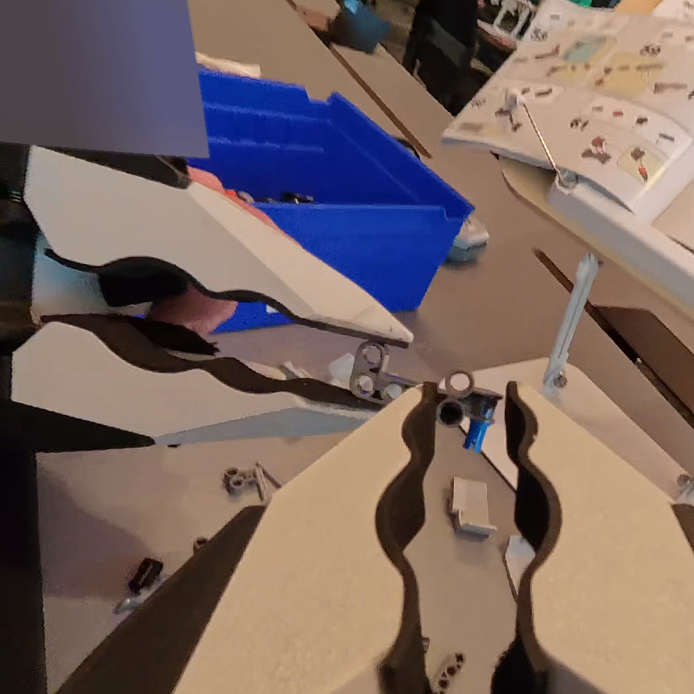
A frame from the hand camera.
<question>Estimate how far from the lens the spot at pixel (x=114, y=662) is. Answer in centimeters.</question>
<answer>7.1 cm</answer>
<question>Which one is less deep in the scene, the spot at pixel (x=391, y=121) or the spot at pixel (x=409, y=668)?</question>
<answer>the spot at pixel (x=409, y=668)</answer>
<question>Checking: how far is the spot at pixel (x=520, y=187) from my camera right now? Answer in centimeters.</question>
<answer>37.7 cm</answer>
